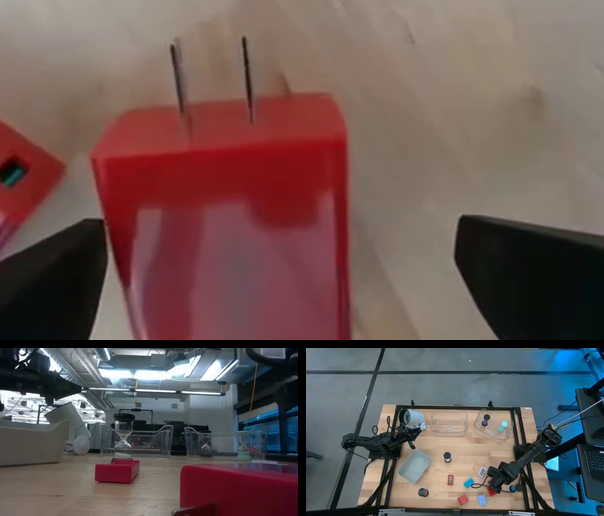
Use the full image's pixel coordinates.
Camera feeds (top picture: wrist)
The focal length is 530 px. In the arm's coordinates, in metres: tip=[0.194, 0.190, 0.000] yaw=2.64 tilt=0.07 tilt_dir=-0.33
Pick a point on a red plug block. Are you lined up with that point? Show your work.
Red plug block: at (227, 236)
Going straight down, the gripper lands at: (289, 243)
Error right in the image ≈ -0.012 m
Error up in the image ≈ 0.009 m
Image right, in the arm's axes = (cos(yaw), sin(yaw)) = (cos(2.64), sin(2.64)) = (-0.877, 0.481)
Image up, in the arm's axes = (-sin(yaw), cos(yaw)) = (-0.481, -0.877)
Move = error right · image right + error up · image up = -0.012 · (-0.877, 0.481) + 0.009 · (-0.481, -0.877) = (0.006, -0.014) m
New position = tip + move = (0.194, 0.190) + (0.006, -0.014) = (0.200, 0.176) m
Length of the move = √(0.006² + (-0.014)²) = 0.015 m
Lined up (within 0.02 m)? 0.015 < 0.02, so yes
